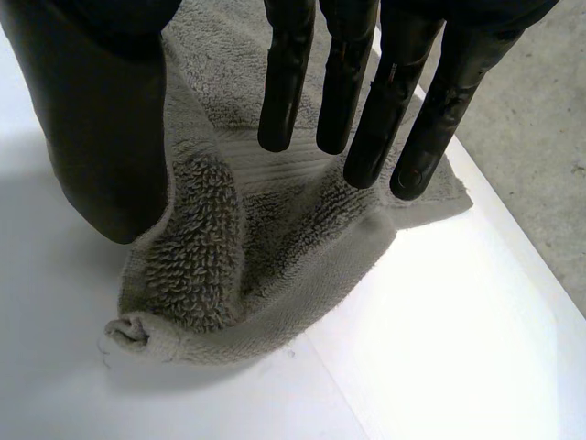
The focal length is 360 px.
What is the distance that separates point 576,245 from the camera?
53.6 centimetres

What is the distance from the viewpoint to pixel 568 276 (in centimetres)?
55.2

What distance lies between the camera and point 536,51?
50.9 cm

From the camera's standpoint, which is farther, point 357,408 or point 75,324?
point 357,408

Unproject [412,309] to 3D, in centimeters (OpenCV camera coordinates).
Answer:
(7.1, 5.3, 20.8)

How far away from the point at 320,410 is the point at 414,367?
0.233ft

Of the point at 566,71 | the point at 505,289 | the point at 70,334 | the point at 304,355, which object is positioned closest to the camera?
the point at 70,334

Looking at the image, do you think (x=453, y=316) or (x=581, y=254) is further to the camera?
(x=581, y=254)

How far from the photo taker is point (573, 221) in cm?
53.1

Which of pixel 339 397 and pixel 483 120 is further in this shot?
pixel 483 120

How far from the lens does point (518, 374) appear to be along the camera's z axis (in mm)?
264

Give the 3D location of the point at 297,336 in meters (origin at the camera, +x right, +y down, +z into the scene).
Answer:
(0.003, 0.047, 0.142)

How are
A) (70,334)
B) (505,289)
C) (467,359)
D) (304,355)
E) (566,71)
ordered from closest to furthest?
(70,334) → (304,355) → (467,359) → (505,289) → (566,71)

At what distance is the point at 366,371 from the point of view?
0.528 feet

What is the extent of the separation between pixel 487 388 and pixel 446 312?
0.051 meters

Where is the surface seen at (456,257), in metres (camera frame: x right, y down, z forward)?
(0.136, 0.033, 0.293)

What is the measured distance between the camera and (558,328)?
0.404m

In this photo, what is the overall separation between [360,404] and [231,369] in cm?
6.4

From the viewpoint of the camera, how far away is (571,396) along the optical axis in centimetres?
32.3

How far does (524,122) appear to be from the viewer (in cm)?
53.7

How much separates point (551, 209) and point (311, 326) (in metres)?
0.555
